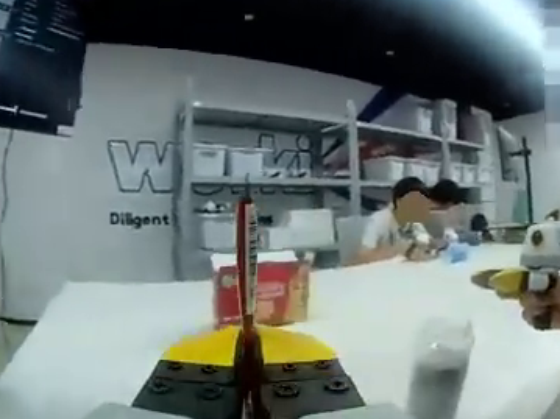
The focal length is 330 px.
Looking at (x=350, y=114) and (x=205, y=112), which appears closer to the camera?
(x=205, y=112)

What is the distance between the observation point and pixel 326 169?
3435 millimetres

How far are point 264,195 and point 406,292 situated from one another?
223.9cm

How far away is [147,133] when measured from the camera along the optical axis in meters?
2.672

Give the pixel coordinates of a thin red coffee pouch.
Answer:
[245,259]

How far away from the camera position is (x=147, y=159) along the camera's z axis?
8.796 feet

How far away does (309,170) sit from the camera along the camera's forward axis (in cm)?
341.5

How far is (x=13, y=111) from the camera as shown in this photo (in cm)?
36.1

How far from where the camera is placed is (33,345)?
515 millimetres

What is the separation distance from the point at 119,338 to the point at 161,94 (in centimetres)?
255.7

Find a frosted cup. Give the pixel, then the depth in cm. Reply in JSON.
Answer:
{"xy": [442, 373], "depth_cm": 31.2}

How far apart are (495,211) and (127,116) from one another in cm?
511.5

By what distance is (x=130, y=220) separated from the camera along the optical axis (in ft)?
8.621

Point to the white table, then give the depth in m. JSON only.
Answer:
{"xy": [106, 337], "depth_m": 0.644}

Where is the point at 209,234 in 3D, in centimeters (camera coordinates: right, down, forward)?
(-51.1, 18.6, 237.7)

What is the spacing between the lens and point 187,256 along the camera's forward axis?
235.9 centimetres

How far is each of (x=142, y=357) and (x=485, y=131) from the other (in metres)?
5.284

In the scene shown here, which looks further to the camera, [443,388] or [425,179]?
[425,179]

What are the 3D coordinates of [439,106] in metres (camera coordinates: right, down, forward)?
(2.034, -1.247, 3.687)

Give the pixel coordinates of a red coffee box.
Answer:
(259, 288)

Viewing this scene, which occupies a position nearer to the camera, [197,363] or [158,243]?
[197,363]
